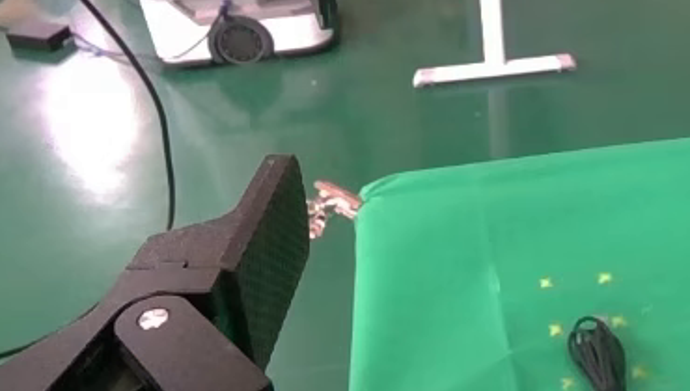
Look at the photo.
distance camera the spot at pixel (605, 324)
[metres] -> 0.735 metres or so.
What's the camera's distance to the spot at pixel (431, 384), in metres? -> Approximately 0.726 metres.
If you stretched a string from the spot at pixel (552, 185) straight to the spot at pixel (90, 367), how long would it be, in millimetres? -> Estimated: 856 millimetres.
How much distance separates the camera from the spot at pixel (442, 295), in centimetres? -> The spot at pixel (442, 295) sits about 81.1 centimetres away.
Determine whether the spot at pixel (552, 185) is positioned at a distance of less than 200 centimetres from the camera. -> yes
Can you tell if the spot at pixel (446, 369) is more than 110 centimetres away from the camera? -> no
